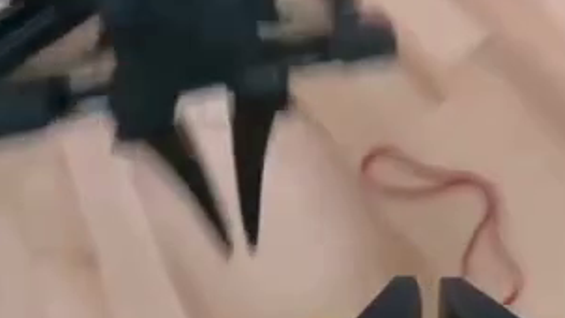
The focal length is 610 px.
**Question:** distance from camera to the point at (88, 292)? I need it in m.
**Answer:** 0.438 m

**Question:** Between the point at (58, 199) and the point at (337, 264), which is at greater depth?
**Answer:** The point at (58, 199)

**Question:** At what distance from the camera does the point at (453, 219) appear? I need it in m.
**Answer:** 0.347 m

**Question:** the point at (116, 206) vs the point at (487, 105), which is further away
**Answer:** The point at (116, 206)

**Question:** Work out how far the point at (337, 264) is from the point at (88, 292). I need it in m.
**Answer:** 0.184 m

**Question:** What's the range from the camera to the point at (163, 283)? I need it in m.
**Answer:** 0.415 m

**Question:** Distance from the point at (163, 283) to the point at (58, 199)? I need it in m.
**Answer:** 0.142 m

